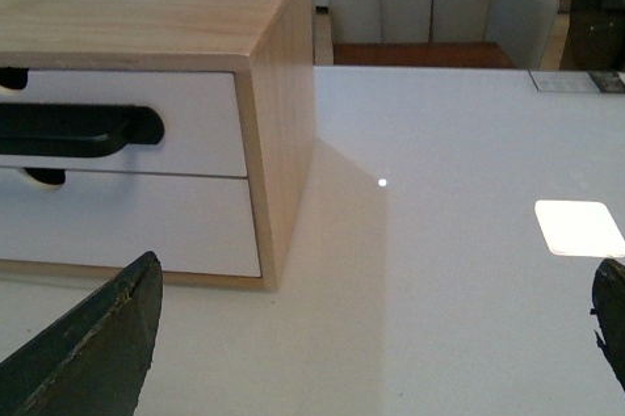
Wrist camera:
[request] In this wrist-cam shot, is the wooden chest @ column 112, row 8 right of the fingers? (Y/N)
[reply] N
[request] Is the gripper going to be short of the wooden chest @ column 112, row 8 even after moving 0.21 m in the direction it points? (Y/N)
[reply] Y
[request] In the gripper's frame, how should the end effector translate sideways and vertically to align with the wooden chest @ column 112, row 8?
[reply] 0.183 m left, 0.034 m down
